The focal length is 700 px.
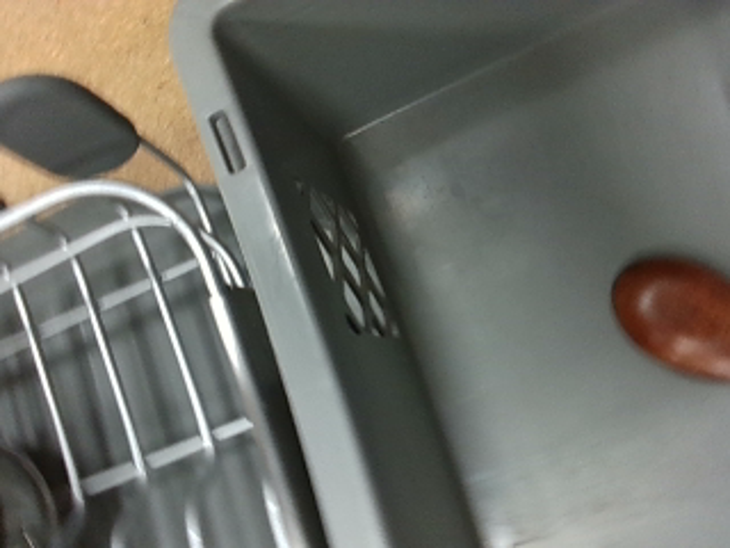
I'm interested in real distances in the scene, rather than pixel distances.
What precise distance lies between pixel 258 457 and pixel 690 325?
0.606 ft

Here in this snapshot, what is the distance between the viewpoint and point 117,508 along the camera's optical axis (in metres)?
0.309

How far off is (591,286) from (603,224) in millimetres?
27

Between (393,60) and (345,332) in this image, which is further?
(393,60)

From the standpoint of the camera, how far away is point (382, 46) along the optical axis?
0.279m

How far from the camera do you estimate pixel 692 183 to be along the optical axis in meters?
0.297

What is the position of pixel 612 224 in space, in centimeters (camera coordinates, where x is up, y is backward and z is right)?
(2.1, -30.2, 10.2)

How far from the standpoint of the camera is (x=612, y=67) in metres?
0.310

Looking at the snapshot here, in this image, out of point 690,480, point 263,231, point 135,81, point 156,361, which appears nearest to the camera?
point 263,231

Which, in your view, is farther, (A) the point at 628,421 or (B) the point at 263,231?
(A) the point at 628,421

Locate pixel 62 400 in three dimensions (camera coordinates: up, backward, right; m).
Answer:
(-0.059, -0.323, -0.145)

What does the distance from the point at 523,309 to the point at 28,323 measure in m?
0.218

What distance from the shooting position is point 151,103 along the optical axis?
1.355 ft

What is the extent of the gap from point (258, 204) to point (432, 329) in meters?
0.126

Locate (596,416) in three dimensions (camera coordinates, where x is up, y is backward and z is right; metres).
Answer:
(-0.060, -0.293, 0.092)

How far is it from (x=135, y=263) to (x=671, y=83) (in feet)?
0.838

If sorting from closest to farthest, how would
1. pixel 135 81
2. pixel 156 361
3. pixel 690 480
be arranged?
pixel 690 480
pixel 156 361
pixel 135 81

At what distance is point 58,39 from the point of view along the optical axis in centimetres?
43.2

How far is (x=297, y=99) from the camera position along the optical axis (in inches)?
11.15

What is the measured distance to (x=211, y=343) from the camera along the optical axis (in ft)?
1.032

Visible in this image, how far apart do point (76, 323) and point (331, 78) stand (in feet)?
0.535

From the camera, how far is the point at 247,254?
21.1 centimetres

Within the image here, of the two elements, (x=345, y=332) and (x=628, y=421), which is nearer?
(x=345, y=332)
